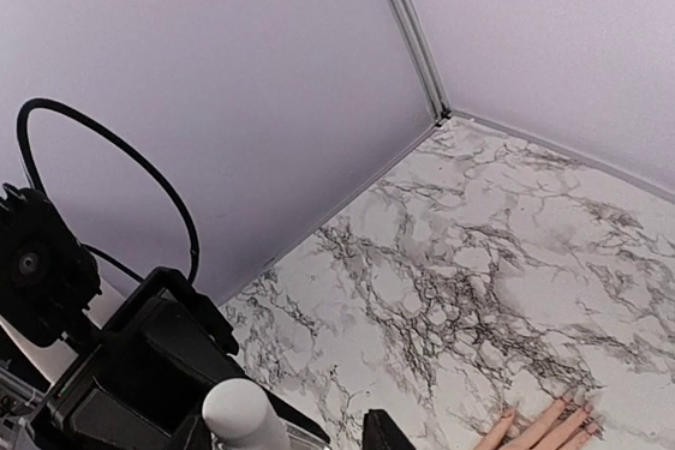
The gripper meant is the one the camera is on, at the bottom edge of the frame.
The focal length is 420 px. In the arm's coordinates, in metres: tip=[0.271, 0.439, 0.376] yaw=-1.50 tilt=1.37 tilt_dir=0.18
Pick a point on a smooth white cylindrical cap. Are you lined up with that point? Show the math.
Smooth white cylindrical cap: pixel (239, 414)
Spot straight below the gripper: (286, 432)
Offset right in the picture ≈ -0.004 m
Offset up in the picture ≈ 0.000 m
Picture right, in the arm's axes = (cos(yaw), sin(yaw)) = (cos(-1.50), sin(-1.50)) = (0.071, -0.997)
Picture up, in the arm's axes = (-sin(yaw), cos(yaw)) = (0.997, 0.071)
Move = offset right × picture right + offset up × picture up = -0.004 × (0.071, -0.997) + 0.000 × (0.997, 0.071) = (0.000, 0.004) m
New position = tip + move = (0.271, 0.439) + (0.000, 0.004) = (0.271, 0.443) m
Length of the move = √(0.000² + 0.004²) = 0.004 m
Lined up (within 0.02 m)? 0.004 < 0.02, so yes
